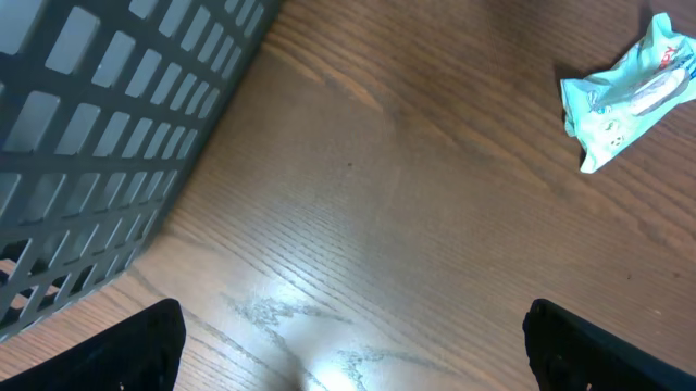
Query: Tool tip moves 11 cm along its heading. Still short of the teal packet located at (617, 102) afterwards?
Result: yes
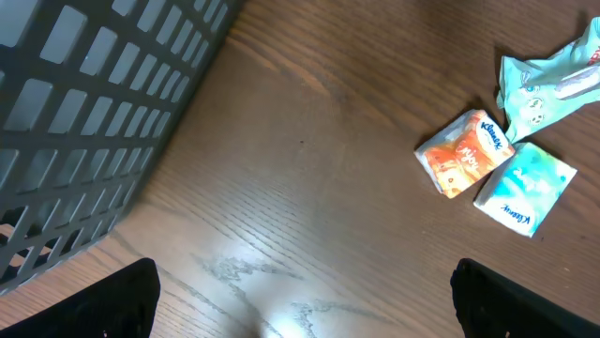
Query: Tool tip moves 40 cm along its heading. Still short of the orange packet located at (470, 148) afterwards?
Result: no
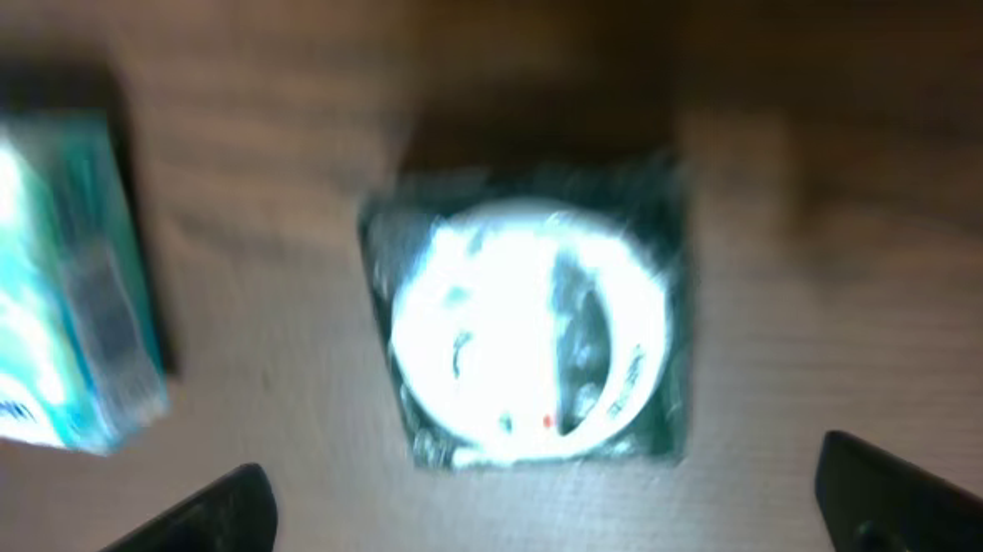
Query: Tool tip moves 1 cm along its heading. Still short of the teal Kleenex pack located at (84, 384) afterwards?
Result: yes
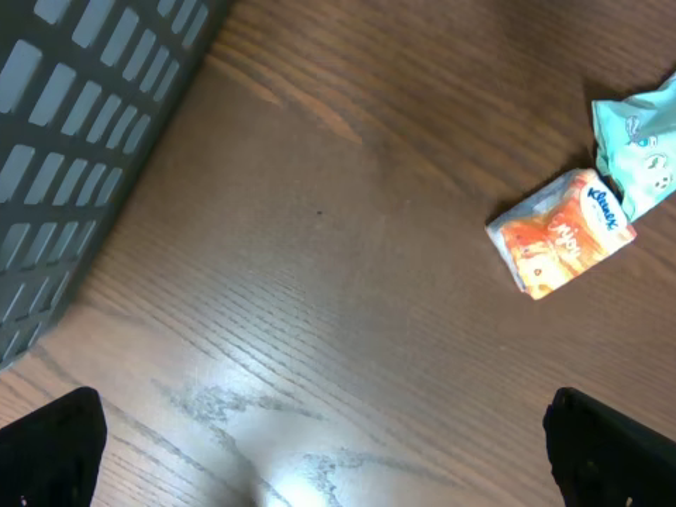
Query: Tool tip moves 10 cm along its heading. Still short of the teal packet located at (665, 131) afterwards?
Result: yes
